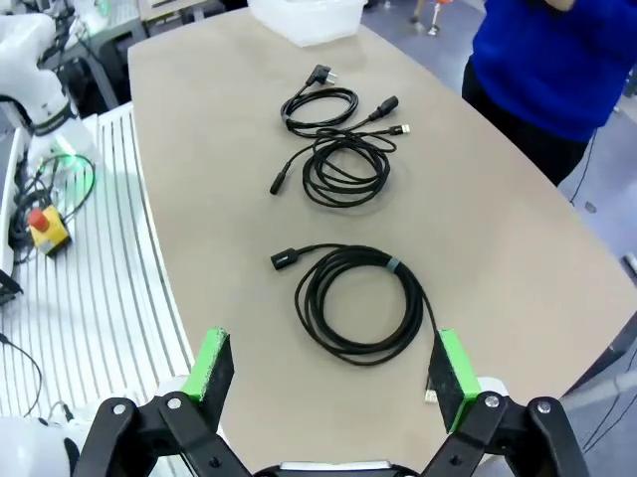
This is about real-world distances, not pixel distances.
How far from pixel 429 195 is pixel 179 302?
0.370 meters

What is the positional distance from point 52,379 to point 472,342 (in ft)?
2.271

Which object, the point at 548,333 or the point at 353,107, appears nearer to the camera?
the point at 548,333

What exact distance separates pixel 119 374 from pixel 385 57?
2.682ft

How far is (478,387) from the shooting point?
9.5 cm

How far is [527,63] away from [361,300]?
24.13 inches

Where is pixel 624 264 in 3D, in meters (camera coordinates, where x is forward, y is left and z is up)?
(1.374, -1.541, -0.095)

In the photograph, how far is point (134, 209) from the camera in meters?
0.698

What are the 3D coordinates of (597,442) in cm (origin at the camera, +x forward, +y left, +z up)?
(94.9, -107.3, -76.4)

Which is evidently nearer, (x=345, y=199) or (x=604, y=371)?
(x=345, y=199)

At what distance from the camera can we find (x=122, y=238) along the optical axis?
65.9 cm

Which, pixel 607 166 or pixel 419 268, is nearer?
pixel 419 268

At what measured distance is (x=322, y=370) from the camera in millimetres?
378

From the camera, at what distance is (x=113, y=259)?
2.078 ft

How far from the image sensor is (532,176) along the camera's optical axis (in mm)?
524

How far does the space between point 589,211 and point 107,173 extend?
2136 mm

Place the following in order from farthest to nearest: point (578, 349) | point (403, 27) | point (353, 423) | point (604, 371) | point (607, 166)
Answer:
point (403, 27), point (607, 166), point (604, 371), point (578, 349), point (353, 423)

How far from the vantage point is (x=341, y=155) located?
54.9 centimetres

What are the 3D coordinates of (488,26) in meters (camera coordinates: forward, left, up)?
(0.652, -0.378, 0.498)

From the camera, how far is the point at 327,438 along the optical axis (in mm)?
338

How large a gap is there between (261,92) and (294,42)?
0.201 metres

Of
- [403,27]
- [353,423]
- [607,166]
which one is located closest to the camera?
[353,423]

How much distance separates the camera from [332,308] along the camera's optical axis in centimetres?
41.7
